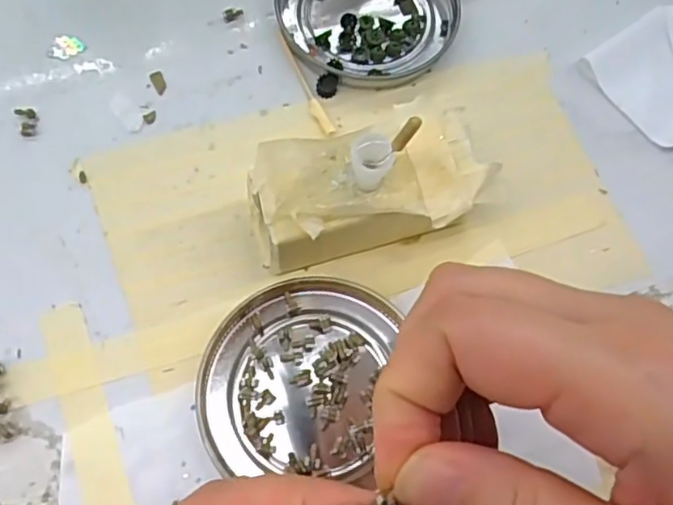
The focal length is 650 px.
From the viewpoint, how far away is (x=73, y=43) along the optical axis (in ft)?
0.914

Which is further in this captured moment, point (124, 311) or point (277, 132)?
point (277, 132)

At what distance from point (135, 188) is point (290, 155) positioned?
2.83 inches

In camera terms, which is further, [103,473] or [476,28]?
[476,28]

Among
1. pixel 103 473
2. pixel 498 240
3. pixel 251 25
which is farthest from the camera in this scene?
pixel 251 25

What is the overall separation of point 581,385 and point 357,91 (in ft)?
0.598

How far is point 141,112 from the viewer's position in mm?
266

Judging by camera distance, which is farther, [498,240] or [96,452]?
[498,240]

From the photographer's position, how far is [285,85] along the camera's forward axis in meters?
0.274

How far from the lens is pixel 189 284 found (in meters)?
0.241

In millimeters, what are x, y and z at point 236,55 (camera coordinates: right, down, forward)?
(-43, -85, 279)

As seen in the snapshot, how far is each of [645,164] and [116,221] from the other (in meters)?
0.216

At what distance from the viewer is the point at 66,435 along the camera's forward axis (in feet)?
0.725

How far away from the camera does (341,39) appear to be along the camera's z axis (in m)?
0.282

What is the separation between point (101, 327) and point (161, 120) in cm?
8.9

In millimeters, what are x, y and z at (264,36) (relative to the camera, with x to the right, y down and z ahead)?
(-32, -94, 282)

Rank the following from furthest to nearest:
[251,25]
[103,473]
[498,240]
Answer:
[251,25] > [498,240] > [103,473]

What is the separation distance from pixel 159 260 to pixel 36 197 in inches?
2.19

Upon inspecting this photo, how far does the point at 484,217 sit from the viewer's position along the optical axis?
0.259 m

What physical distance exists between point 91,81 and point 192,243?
0.087 m

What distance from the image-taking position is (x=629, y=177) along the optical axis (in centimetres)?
26.7

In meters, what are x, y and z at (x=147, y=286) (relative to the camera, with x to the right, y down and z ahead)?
(-0.070, 0.012, 0.240)

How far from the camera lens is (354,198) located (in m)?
0.221
